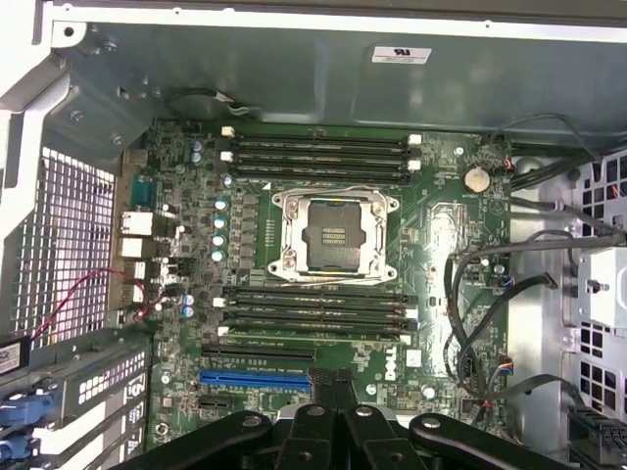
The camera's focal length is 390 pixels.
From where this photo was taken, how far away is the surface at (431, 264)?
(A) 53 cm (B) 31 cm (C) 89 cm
B
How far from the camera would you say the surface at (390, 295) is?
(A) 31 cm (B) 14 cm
A
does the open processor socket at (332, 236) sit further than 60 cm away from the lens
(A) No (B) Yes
A
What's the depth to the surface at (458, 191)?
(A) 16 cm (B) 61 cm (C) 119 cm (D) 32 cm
D
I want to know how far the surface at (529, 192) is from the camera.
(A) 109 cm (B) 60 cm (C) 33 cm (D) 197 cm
C
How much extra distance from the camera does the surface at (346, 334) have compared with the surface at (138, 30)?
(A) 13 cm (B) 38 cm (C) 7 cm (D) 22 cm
A
